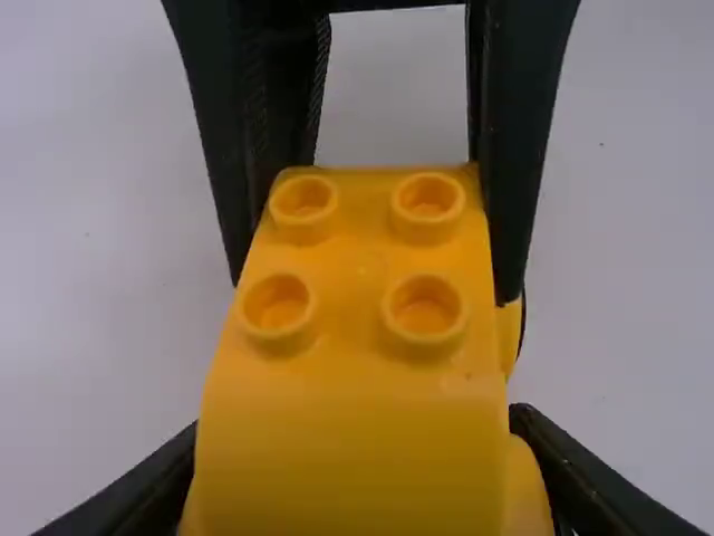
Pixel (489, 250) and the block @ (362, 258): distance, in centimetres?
1.8
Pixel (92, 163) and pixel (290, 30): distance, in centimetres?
11.0
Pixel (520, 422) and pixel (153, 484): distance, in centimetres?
5.9
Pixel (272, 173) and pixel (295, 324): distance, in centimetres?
3.1
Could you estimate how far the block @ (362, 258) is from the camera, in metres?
0.060
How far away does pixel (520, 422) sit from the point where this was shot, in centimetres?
7.6
